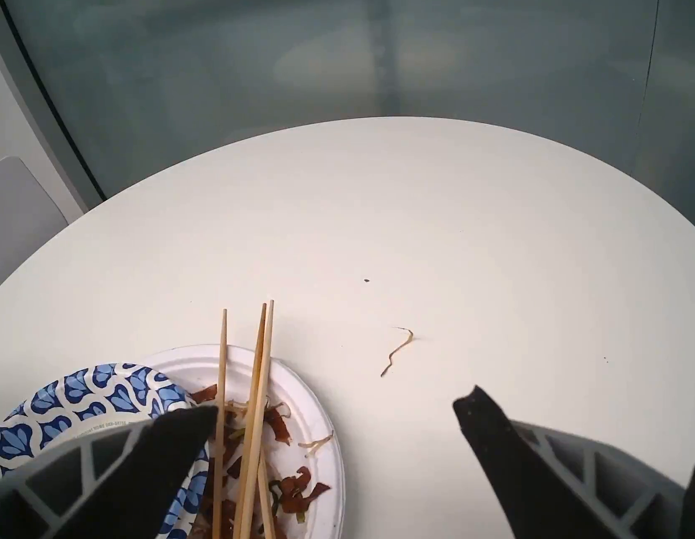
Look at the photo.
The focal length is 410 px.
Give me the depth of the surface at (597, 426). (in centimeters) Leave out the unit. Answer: 25.9
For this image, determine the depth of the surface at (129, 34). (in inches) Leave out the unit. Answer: 32.6
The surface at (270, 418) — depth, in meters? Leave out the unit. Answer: 0.296
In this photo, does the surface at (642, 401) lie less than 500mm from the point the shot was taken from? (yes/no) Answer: Yes.
